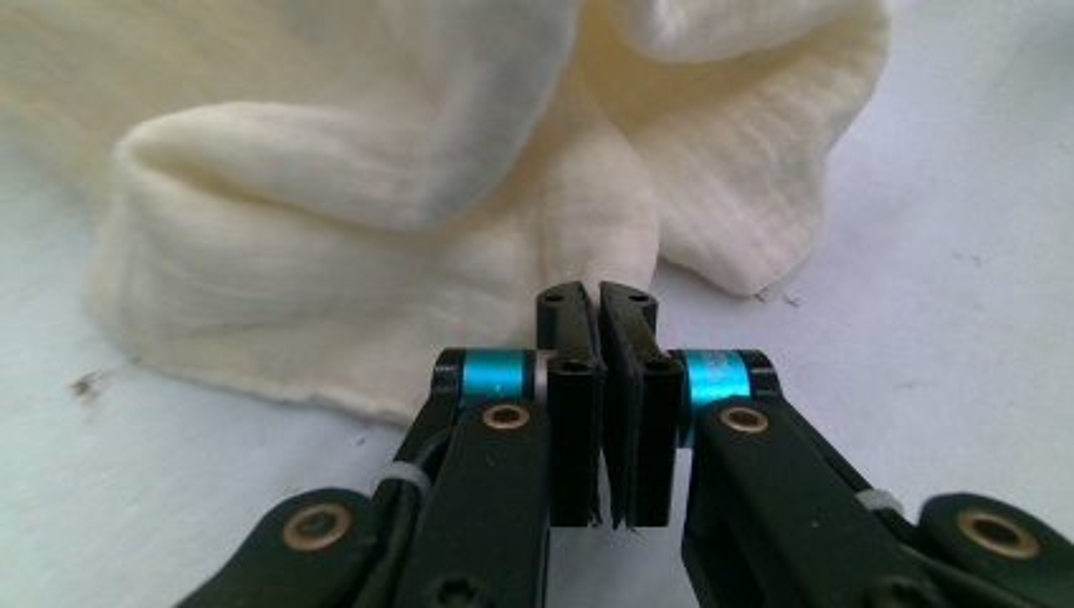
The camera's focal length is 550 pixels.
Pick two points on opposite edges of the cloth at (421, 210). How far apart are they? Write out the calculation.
Real size ≈ 17.1 cm
Endpoints: (92, 210), (821, 210)
Size in the image = 821 - 92 = 729 px
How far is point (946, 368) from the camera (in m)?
0.123
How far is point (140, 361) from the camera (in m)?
0.116
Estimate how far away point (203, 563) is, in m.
0.097
